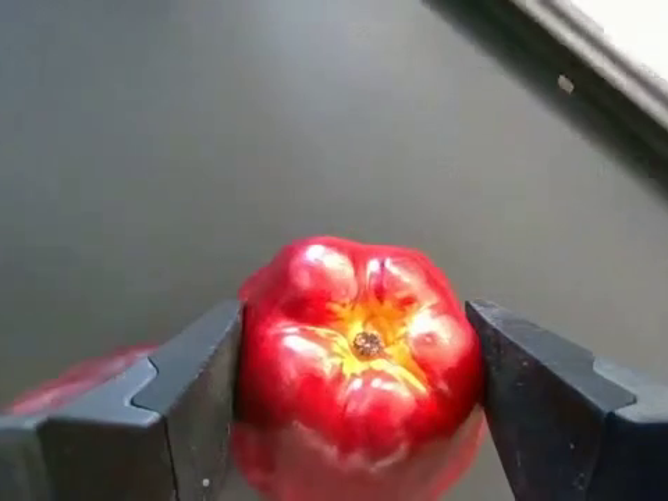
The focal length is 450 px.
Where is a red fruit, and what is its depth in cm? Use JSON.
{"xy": [358, 430], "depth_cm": 7.9}
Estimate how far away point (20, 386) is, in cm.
17.6
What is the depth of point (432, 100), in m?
0.231
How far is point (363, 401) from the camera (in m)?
0.081
